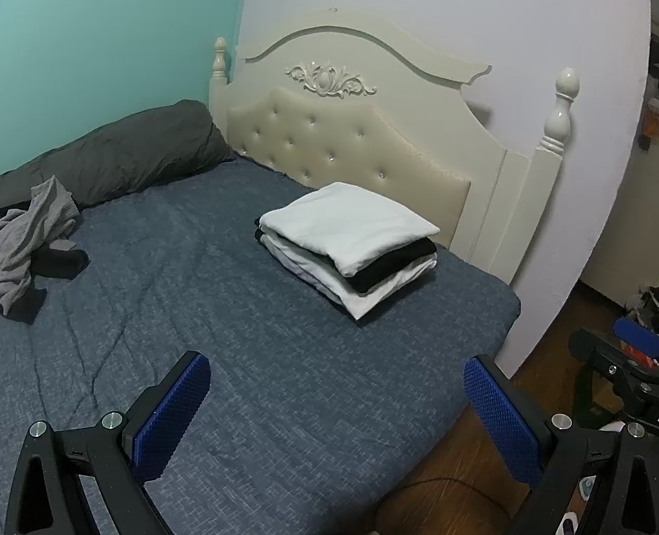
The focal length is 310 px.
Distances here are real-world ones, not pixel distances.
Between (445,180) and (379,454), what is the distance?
653mm

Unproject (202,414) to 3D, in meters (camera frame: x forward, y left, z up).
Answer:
(0.410, 0.194, -0.224)

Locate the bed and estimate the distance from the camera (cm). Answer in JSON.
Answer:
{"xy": [244, 371], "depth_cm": 49.4}

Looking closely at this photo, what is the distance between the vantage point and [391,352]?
53.8 cm

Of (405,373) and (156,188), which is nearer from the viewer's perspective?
(405,373)

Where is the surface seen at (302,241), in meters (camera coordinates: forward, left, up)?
(0.604, 0.052, 0.050)

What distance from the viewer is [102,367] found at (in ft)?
1.44

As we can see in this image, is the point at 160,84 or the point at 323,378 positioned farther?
the point at 160,84

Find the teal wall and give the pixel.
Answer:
(57, 19)

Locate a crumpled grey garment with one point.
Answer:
(27, 240)

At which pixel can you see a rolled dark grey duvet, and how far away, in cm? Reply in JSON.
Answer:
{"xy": [84, 170], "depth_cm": 80.8}

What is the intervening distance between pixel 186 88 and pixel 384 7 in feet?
3.14

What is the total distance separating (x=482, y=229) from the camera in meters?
0.74

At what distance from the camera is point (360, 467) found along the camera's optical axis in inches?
14.35

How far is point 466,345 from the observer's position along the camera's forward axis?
55.5 cm

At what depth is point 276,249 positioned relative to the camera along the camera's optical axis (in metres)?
0.73

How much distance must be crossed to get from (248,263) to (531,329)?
0.85m

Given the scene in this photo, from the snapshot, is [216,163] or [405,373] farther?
[216,163]

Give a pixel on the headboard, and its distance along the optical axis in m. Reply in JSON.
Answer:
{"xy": [351, 134], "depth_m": 0.881}

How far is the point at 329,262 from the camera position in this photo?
61.6 centimetres

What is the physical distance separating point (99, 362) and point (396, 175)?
2.787ft

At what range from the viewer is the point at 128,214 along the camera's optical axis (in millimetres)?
860
